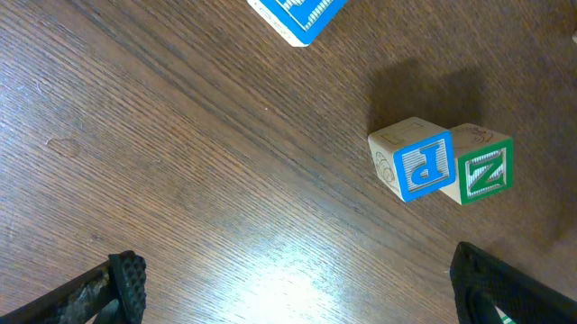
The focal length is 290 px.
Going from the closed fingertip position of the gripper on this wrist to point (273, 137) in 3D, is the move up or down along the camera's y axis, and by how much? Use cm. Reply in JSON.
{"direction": "up", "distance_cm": 4.7}

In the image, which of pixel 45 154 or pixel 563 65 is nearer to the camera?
pixel 45 154

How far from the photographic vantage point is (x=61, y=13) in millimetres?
124

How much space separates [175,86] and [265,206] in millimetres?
80

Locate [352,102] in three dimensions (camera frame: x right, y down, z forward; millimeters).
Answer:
(34, -32, 156)

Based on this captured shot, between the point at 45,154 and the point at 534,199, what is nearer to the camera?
the point at 45,154

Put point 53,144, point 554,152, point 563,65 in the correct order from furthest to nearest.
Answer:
point 554,152, point 563,65, point 53,144

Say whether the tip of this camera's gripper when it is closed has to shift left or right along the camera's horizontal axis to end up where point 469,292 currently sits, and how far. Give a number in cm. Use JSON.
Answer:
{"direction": "right", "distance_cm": 5.1}

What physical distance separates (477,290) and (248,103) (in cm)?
11.9

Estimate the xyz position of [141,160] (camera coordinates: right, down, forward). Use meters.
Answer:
(-0.076, -0.001, 0.151)

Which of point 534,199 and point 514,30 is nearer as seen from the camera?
point 514,30

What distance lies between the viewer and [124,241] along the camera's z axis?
0.166 m

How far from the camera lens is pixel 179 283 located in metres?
0.181

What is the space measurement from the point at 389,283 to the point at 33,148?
22.8cm

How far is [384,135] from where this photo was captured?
6.15 inches

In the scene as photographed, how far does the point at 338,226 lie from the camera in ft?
0.603

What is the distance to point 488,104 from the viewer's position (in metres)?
0.169

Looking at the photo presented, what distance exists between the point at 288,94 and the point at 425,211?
11.8 cm

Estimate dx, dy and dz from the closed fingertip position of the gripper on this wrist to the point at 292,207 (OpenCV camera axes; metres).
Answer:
(0.003, -0.007, 0.078)

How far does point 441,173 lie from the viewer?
14.4cm

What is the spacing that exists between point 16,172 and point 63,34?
0.239ft

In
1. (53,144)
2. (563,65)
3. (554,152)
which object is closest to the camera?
(53,144)

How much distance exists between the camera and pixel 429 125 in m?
0.148

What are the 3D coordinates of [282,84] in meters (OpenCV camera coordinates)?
(-0.003, -0.040, 0.148)

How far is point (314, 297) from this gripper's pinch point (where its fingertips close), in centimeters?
12.4

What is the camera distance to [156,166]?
0.153 meters
